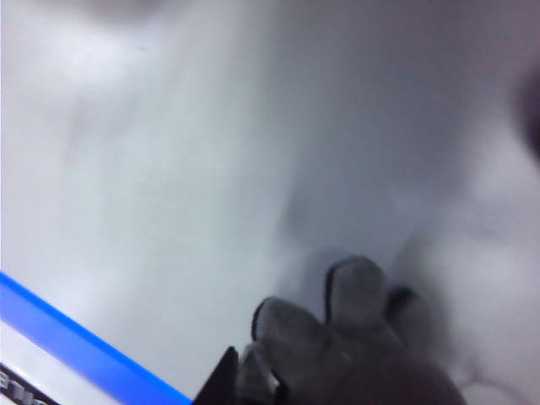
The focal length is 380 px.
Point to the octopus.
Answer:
(354, 337)

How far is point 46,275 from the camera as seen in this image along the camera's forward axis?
0.205m

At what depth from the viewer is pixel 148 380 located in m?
0.204

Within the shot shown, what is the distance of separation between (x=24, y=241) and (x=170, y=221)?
3.73 inches

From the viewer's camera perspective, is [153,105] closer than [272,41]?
No

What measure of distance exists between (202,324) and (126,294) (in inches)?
1.66

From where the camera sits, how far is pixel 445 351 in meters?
0.139

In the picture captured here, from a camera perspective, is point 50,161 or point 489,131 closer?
point 489,131

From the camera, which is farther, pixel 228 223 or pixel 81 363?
pixel 81 363

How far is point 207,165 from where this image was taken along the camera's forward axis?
15.0 cm

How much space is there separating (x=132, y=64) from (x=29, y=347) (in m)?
0.187

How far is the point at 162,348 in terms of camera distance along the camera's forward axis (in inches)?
7.53

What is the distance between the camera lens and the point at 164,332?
0.187 meters

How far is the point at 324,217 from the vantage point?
139mm

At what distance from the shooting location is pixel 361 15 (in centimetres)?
11.5

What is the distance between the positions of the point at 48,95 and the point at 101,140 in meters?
0.031

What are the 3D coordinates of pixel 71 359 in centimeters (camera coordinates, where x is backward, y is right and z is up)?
(-22.2, -11.7, -9.1)

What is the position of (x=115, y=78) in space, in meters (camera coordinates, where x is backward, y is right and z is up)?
(-0.152, -0.063, 0.048)
